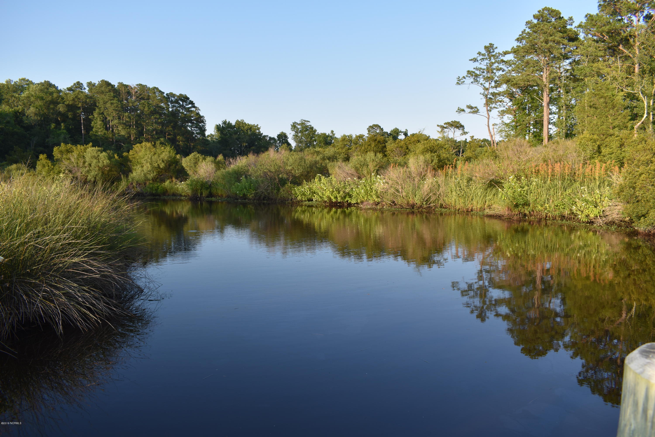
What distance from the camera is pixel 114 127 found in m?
64.9

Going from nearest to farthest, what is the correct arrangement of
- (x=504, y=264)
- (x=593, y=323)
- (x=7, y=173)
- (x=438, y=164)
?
(x=593, y=323) → (x=504, y=264) → (x=7, y=173) → (x=438, y=164)

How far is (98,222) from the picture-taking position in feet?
22.9

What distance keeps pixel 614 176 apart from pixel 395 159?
54.3ft

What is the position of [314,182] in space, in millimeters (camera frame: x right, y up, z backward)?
(-811, 2205, -27281)

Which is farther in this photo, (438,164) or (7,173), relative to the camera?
(438,164)

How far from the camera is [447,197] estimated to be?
64.9 feet

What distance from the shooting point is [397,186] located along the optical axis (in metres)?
21.2

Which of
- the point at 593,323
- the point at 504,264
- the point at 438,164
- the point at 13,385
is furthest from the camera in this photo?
the point at 438,164

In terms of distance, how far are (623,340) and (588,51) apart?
35.9m

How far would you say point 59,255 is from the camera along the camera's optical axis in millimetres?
5492

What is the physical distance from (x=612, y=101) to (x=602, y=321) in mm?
29131

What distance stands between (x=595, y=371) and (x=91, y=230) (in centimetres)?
665

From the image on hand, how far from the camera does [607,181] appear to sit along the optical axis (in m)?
14.6

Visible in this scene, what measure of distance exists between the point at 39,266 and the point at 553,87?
151ft

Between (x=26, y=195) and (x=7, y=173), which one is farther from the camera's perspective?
(x=7, y=173)

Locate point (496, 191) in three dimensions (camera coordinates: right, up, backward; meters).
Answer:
(7.08, 1.12, -18.58)

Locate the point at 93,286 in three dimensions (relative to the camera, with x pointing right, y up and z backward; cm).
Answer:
(-325, -95, -618)

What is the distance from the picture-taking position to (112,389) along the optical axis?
13.5ft

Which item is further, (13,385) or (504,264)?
(504,264)

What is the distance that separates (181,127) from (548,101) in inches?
2092

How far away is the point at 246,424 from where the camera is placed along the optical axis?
3.48 metres

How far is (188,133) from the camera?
70.9 metres
